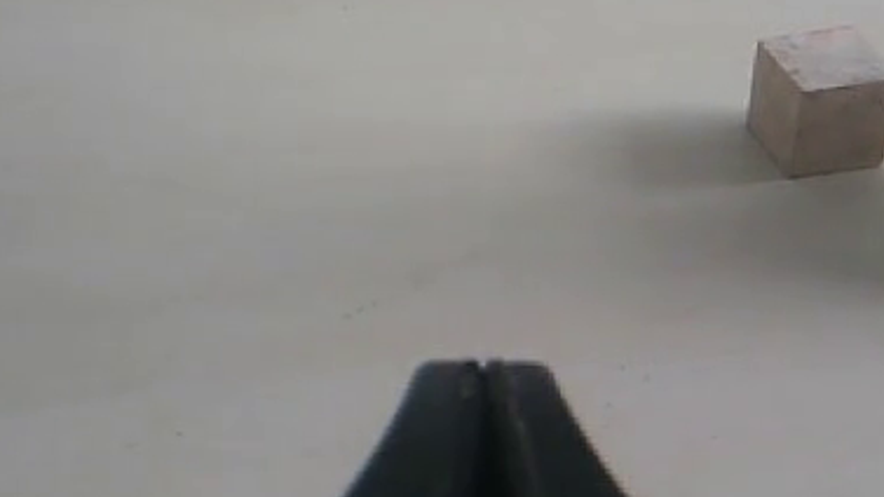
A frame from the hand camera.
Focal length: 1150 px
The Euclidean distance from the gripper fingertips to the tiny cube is 32.5 cm.
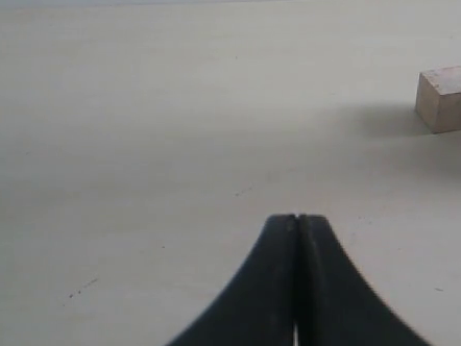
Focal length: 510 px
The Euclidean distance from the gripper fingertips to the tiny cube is 32.4 cm.
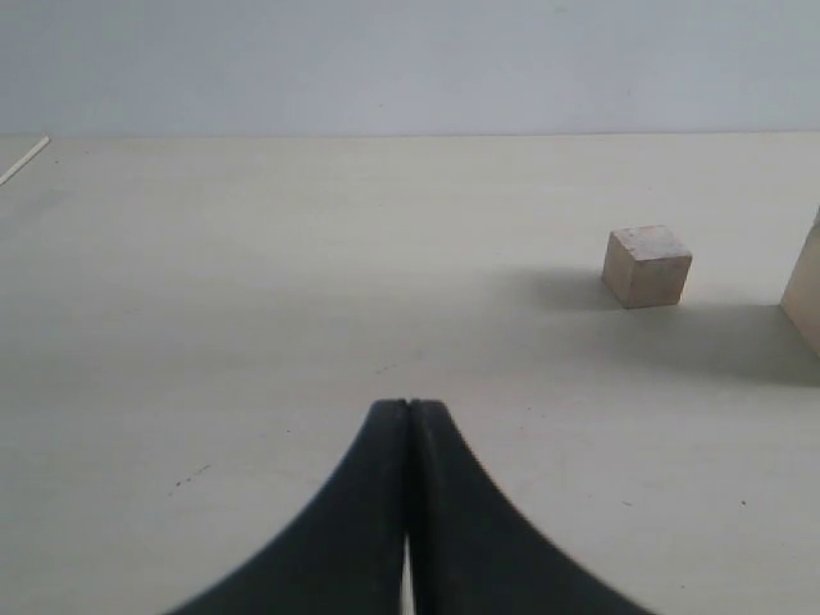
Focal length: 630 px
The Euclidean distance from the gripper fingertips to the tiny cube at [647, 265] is 33.1 cm.
